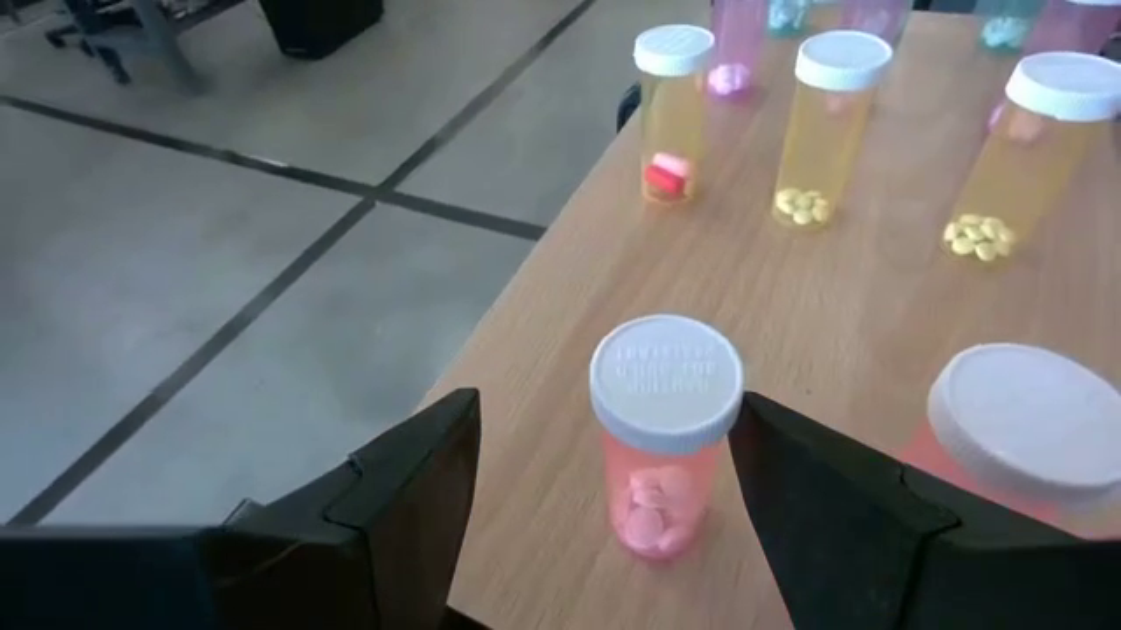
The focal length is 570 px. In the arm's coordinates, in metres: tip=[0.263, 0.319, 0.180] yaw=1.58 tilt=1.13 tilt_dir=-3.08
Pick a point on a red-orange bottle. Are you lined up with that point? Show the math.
Red-orange bottle: at (664, 434)
Going straight down, the gripper lands at: (616, 418)
Offset right in the image ≈ 0.008 m
Offset up in the image ≈ -0.012 m
Image right, in the arm's axes = (cos(yaw), sin(yaw)) = (cos(1.58), sin(1.58)) = (-0.009, 1.000)
Image up, in the arm's axes = (-sin(yaw), cos(yaw)) = (-1.000, -0.009)
Move = offset right * image right + offset up * image up = 0.008 * (-0.009, 1.000) + (-0.012) * (-1.000, -0.009) = (0.012, 0.008) m
Target = tip + move = (0.263, 0.319) + (0.012, 0.008) = (0.275, 0.327) m
Distance to move = sqrt(0.012^2 + 0.008^2) = 0.014 m
Lined up (within 0.02 m)? 0.014 < 0.02, so yes
